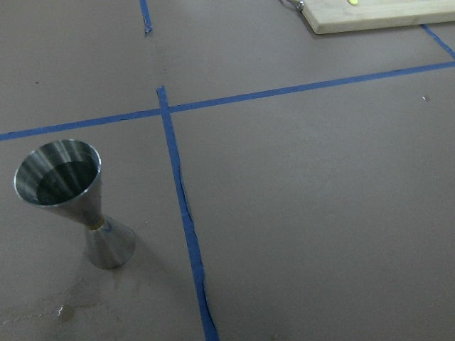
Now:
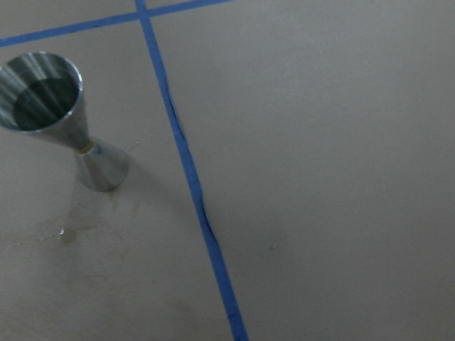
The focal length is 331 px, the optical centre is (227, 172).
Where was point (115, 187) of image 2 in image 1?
[120, 265]
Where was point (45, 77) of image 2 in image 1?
[70, 160]
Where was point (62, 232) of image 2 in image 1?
[61, 309]
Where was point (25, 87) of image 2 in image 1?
[51, 168]
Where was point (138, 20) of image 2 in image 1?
[160, 115]
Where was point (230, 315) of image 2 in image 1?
out of view
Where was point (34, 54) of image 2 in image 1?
[63, 141]
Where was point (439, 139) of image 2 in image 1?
[447, 230]
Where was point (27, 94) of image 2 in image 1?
[52, 174]
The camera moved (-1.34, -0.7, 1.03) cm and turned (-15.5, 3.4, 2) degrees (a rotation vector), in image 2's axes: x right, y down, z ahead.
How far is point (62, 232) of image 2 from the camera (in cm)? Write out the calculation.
Same point in image 1: (61, 309)
Lens distortion: small
Corrected for the turn = (61, 309) rotated by (15.5, -3.4, -2) degrees = (52, 221)
Shift in y = 221 - 232 = -11 px
Pixels from centre = 221 - 172 = 49 px
Depth = (focal length * move down - pixels from centre * move ahead) / shift = (331 * (-0.7) - 49 * 1.03) / (-11) = (-231.7 - 50.47) / (-11) = -282.17 / (-11) = 25.7 cm
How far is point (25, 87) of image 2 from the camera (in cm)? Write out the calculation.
Same point in image 1: (51, 168)
Lens distortion: small
Corrected for the turn = (51, 168) rotated by (15.5, -3.4, -2) degrees = (16, 81)
Shift in x = 16 - 25 = -9 px, too small to triangulate
Estimated depth: about 18.2 cm
